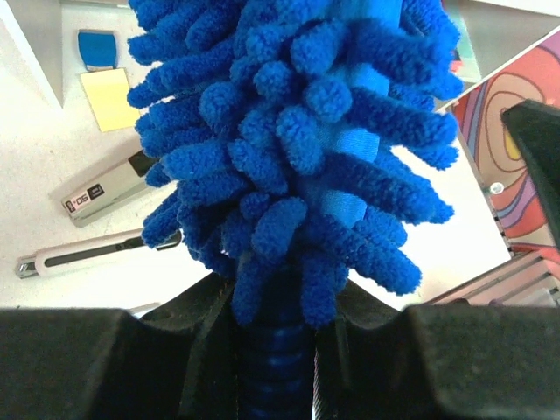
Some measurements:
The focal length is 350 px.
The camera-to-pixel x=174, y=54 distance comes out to 100 millimetres.
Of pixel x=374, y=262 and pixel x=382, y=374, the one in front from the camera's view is pixel x=382, y=374.
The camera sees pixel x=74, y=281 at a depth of 373 millimetres.
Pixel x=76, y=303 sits 368 millimetres from the camera.
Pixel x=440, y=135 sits 69 millimetres from the camera.
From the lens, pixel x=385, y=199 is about 74 millimetres away.
